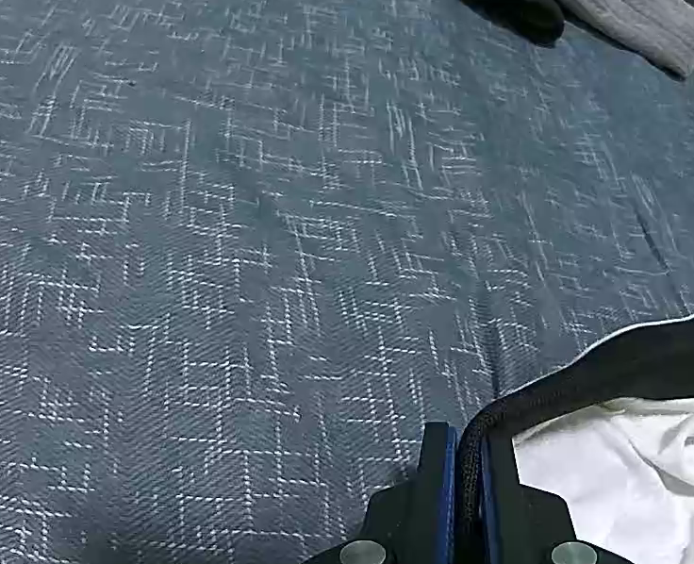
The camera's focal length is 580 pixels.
[request] Depth of the spot at pixel <201, 487> from the viewer? Give it in centimetres. Format: JSON
[reply] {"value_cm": 12.7}
[request] Guess how far the spot at pixel <201, 111> is from the lens. Give it in centimetres. Format: JSON
[reply] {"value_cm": 20.0}
[request] distance from camera to the spot at pixel <108, 299>? Give it in centimetres. Format: JSON
[reply] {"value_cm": 14.7}
[request] Tell me the distance from the viewpoint to the spot at pixel <315, 237>. Give it in centimetres. Format: JSON
[reply] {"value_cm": 18.4}
[request] How far does the camera sit from the spot at pixel <90, 127>? Give it in centimetres. Format: JSON
[reply] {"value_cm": 17.8}
[request] Compare the depth of the spot at pixel <504, 197> and the spot at pixel <5, 351>. Which is farther? Format: JSON
[reply] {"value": "spot at pixel <504, 197>"}
